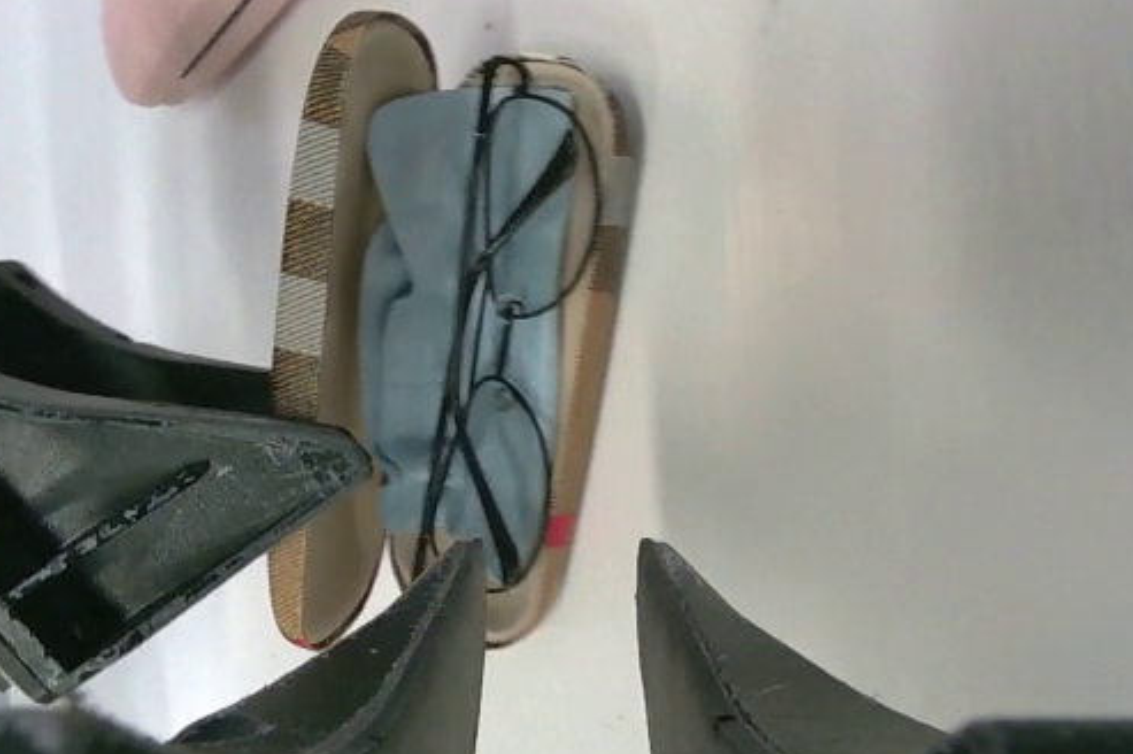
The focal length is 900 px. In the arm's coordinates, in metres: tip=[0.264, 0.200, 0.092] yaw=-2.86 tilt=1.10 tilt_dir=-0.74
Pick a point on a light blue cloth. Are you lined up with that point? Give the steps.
Light blue cloth: at (421, 134)
Where the gripper would land if lowered straight down: (780, 532)
Error right in the picture ≈ -0.069 m
Error up in the picture ≈ 0.092 m
Picture right, in the arm's axes = (cos(yaw), sin(yaw)) = (cos(-2.86), sin(-2.86)) = (-0.961, -0.278)
Picture up, in the arm's axes = (-sin(yaw), cos(yaw)) = (0.278, -0.961)
Move = error right × picture right + error up × picture up = -0.069 × (-0.961, -0.278) + 0.092 × (0.278, -0.961) = (0.092, -0.069) m
Target = tip + move = (0.264, 0.200) + (0.092, -0.069) = (0.356, 0.131) m
Distance to move = √(0.092² + (-0.069)²) = 0.115 m
Lined up (within 0.02 m)? 0.115 ≥ 0.02, so no
